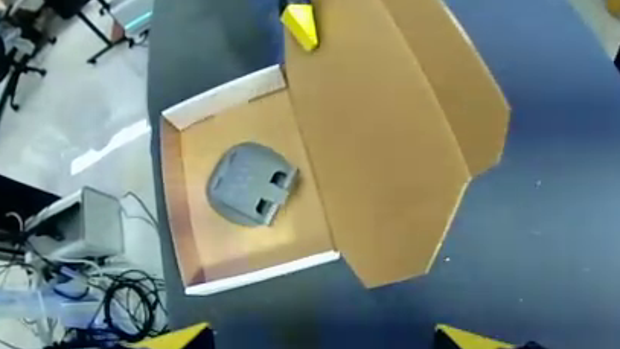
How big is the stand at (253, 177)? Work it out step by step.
Real span: about 8.5 cm
Edge pixels: (226, 219), (272, 149)
Span in pixels = sqrt((272 - 226)^2 + (219 - 149)^2) = 84 px
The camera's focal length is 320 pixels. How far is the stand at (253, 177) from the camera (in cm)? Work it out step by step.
Depth = focal length * real span / span in pixels = 320 * 8.5 / 84 = 32.4 cm
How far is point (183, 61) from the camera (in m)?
0.381
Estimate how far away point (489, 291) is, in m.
0.271
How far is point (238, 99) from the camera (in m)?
0.335
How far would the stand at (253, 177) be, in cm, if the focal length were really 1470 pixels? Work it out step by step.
Depth = focal length * real span / span in pixels = 1470 * 8.5 / 84 = 148.8 cm
